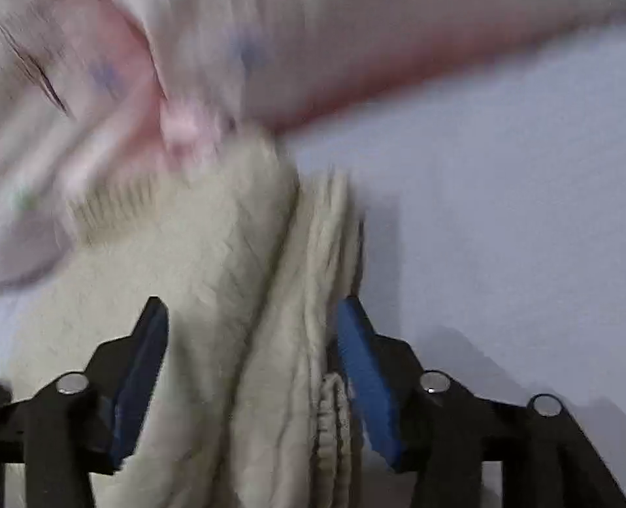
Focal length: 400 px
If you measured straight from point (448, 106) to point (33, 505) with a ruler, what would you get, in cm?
23.3 cm

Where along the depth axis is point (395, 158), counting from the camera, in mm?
204 mm

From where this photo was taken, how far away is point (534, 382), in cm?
12.3 cm

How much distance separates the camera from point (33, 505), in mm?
41 mm

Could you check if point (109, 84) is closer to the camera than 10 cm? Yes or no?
no

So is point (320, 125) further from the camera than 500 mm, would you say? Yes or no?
no

